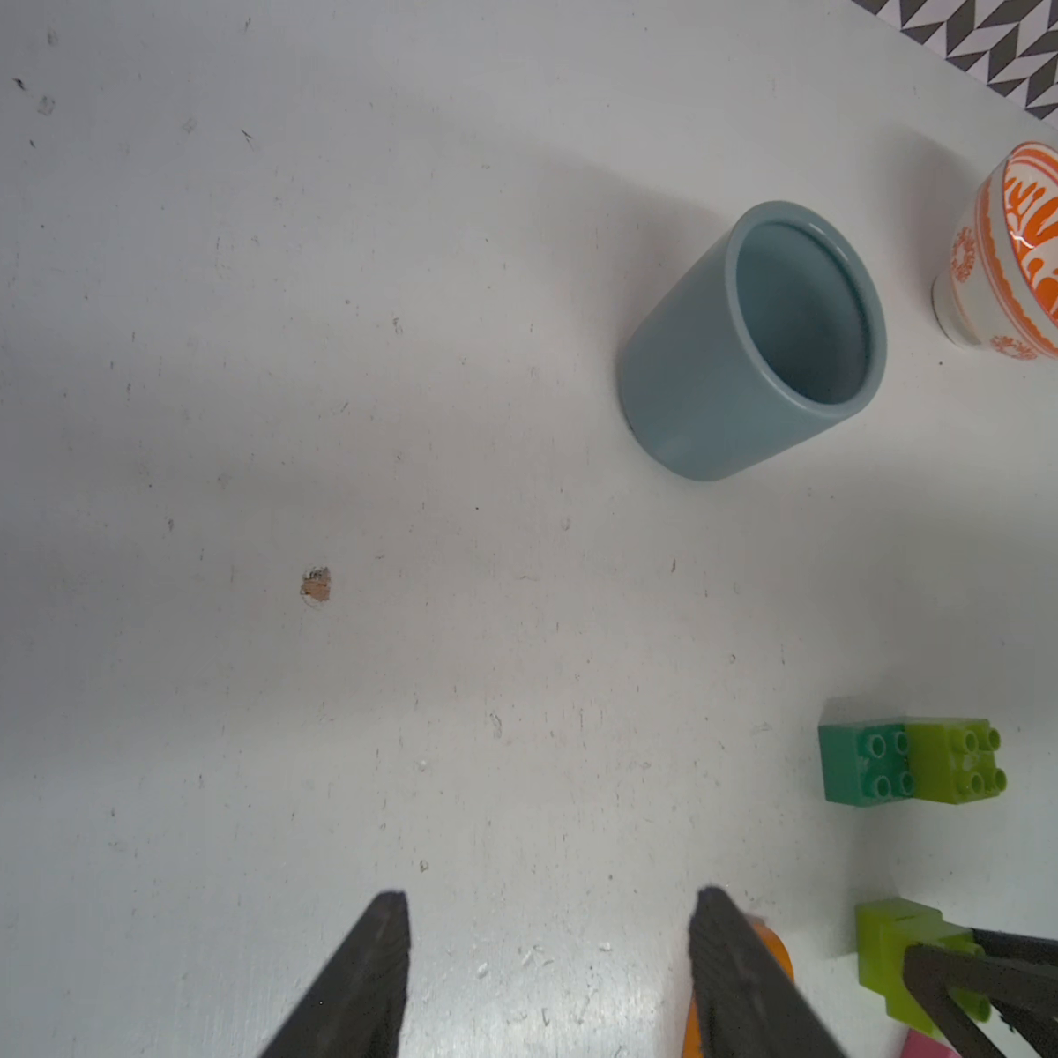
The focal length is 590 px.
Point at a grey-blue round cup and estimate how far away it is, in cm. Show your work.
Pixel: (755, 358)
Endpoints: (681, 279), (827, 428)
Size in the image = sqrt((827 - 681)**2 + (428 - 279)**2) = 209 px
Actual size ~ 7.2 cm
Distance from the camera = focal length * actual size / size in the image = 590 * 7.2 / 209 = 20.3 cm
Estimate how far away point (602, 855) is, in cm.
22.5
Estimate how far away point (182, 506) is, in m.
0.188
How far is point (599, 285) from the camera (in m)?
0.269
